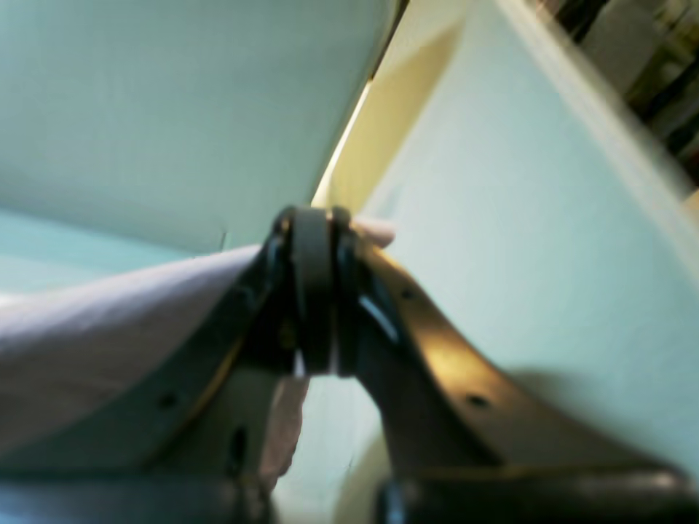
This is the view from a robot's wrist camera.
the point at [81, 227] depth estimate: 0.450 m
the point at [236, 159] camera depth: 0.410 m
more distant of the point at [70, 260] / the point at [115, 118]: the point at [70, 260]
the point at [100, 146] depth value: 0.383 m
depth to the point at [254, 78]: 0.356 m
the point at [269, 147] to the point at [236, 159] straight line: 0.038 m
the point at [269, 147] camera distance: 0.405 m
